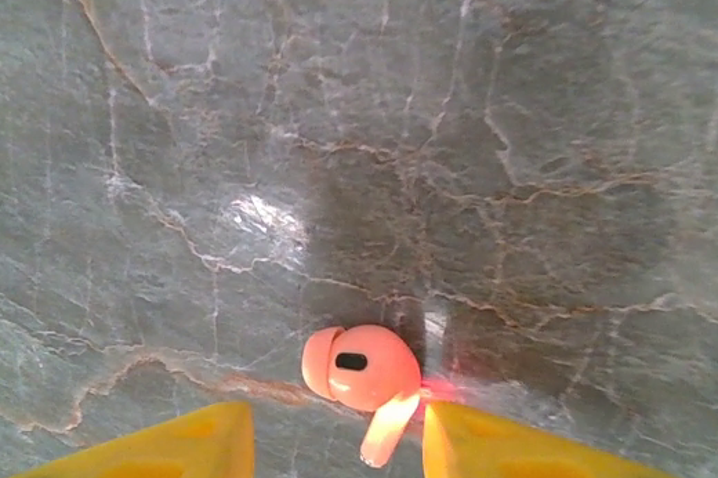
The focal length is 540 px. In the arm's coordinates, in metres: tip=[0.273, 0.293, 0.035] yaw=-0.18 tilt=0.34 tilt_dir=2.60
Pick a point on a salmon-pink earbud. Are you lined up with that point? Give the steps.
Salmon-pink earbud: pixel (363, 366)
Where the gripper would land: (352, 399)
Error right in the image ≈ 0.002 m
Error up in the image ≈ 0.006 m
Image right, in the arm's axes = (cos(yaw), sin(yaw)) = (cos(-0.18), sin(-0.18)) = (0.984, -0.179)
Image up, in the arm's axes = (-sin(yaw), cos(yaw)) = (0.179, 0.984)
Move = error right * image right + error up * image up = 0.002 * (0.984, -0.179) + 0.006 * (0.179, 0.984) = (0.003, 0.006) m
New position = tip + move = (0.273, 0.293) + (0.003, 0.006) = (0.276, 0.299) m
Distance to move = sqrt(0.003^2 + 0.006^2) = 0.007 m
Lined up (within 0.02 m)? 0.007 < 0.02, so yes
